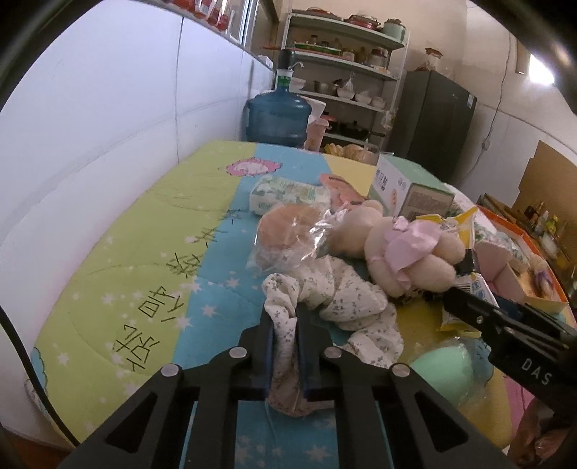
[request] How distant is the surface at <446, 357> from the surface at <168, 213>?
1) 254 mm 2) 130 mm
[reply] 1) 254 mm
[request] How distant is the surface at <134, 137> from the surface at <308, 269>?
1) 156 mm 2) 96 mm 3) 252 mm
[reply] 3) 252 mm
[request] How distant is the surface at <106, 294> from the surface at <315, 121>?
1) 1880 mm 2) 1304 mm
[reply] 2) 1304 mm
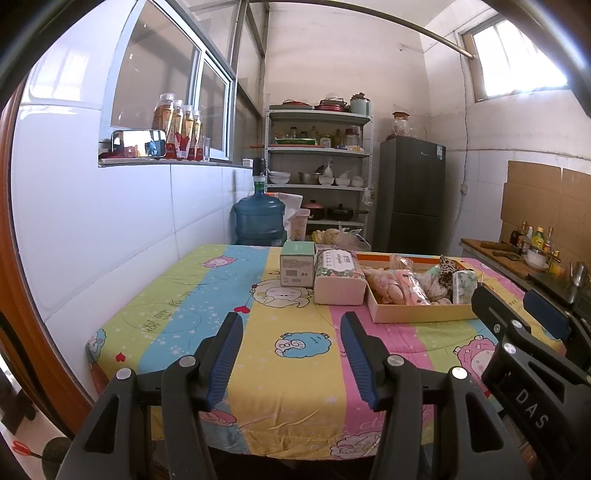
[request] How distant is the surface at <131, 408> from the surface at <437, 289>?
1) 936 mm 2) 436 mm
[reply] 2) 436 mm
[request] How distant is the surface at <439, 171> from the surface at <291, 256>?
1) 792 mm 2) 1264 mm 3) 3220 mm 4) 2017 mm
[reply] 4) 2017 mm
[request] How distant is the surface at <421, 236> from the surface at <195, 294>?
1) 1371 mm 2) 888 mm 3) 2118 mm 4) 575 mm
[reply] 3) 2118 mm
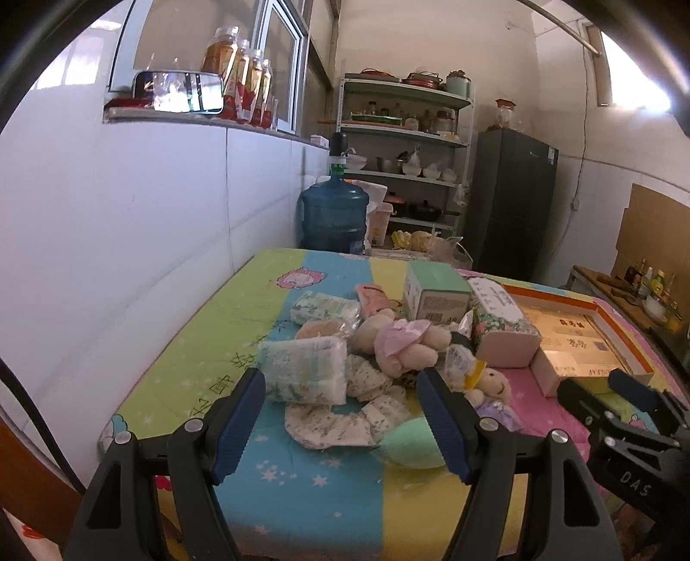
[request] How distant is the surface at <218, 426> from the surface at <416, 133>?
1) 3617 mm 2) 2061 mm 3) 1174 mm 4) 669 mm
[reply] 2) 2061 mm
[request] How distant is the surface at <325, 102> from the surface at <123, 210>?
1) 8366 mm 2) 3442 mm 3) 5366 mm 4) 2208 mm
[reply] 4) 2208 mm
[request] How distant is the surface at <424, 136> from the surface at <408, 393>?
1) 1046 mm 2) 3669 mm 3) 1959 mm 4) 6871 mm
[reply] 3) 1959 mm
